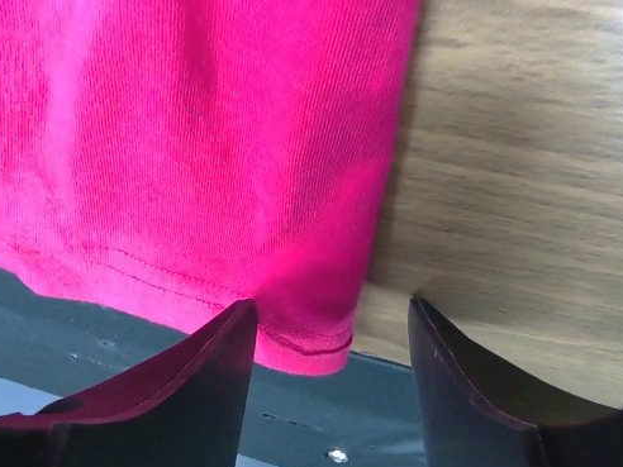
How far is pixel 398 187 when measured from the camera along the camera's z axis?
0.12 metres

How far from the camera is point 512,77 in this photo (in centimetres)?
9.3

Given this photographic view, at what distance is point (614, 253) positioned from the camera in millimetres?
110

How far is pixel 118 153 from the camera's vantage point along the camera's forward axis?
130mm

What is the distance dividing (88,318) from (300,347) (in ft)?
0.39

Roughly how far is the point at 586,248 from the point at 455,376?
0.173 ft

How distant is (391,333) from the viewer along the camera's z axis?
15.9 cm

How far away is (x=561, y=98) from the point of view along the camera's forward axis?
0.09 metres

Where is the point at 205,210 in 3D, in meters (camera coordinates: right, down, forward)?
(-0.028, -0.006, 0.137)

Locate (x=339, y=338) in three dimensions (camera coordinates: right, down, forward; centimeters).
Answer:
(0.9, 3.2, 15.1)

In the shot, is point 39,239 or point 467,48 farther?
point 39,239

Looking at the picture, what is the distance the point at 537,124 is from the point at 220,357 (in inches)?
3.26

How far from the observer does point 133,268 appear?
0.16 metres

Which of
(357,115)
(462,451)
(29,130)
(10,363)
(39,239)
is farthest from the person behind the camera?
(10,363)

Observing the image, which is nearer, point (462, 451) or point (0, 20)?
point (462, 451)

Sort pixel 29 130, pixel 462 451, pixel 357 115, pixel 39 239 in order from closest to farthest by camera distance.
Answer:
pixel 462 451, pixel 357 115, pixel 29 130, pixel 39 239

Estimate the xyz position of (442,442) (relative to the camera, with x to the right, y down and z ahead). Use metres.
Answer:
(0.026, 0.041, 0.094)

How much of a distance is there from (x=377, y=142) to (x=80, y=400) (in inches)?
2.95

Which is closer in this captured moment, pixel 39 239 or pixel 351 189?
pixel 351 189

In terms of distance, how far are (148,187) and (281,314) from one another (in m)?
0.05

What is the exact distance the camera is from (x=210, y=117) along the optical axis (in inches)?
4.65

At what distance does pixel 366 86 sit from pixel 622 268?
74mm

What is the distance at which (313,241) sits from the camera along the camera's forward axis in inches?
5.09
